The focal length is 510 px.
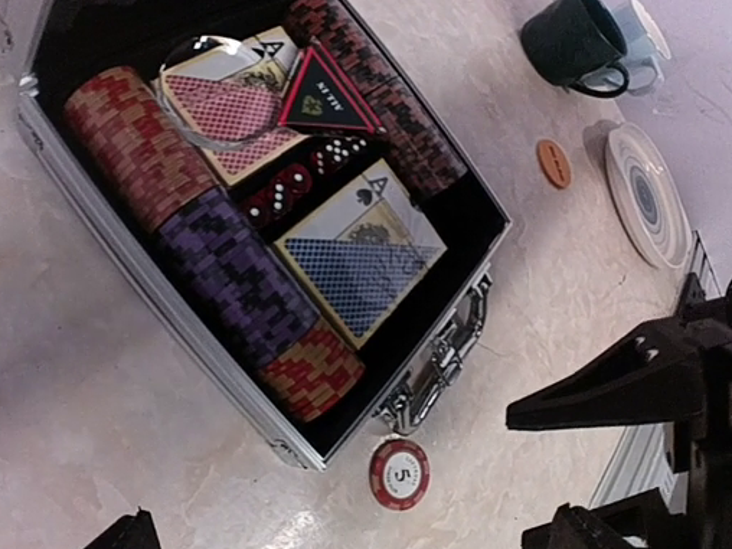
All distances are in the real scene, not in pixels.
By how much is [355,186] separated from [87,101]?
0.14 m

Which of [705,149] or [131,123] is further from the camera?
[705,149]

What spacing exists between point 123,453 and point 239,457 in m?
0.05

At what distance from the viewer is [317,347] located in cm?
20.4

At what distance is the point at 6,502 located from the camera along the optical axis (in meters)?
0.15

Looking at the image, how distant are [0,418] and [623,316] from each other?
50.1 cm

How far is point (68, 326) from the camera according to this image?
18.7cm

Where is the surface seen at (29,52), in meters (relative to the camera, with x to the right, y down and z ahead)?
(-0.119, -0.081, 0.143)

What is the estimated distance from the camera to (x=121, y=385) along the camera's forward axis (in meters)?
0.19

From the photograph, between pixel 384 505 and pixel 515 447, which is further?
pixel 515 447

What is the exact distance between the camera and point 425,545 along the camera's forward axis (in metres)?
0.26

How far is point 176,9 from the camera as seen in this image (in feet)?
0.68

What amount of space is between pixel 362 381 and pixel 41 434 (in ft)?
0.47

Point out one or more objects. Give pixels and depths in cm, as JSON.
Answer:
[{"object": "round grey ringed coaster", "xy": [647, 190], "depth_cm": 56.2}, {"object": "small ribbed silver aluminium case", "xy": [157, 284], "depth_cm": 18.5}, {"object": "dark green mug", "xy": [575, 39], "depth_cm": 44.2}, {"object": "pale-blue mug", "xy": [639, 25], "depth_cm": 45.7}, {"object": "blue-backed card deck", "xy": [359, 255], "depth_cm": 25.2}, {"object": "small round orange button", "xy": [554, 163], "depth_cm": 44.4}]

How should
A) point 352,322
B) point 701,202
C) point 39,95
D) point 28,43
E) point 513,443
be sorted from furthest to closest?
point 701,202
point 513,443
point 352,322
point 39,95
point 28,43

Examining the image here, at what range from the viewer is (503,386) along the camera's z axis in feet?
1.08

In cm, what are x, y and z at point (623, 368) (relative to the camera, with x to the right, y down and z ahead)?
(11.4, 4.1, 20.4)

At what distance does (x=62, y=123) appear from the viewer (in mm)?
179
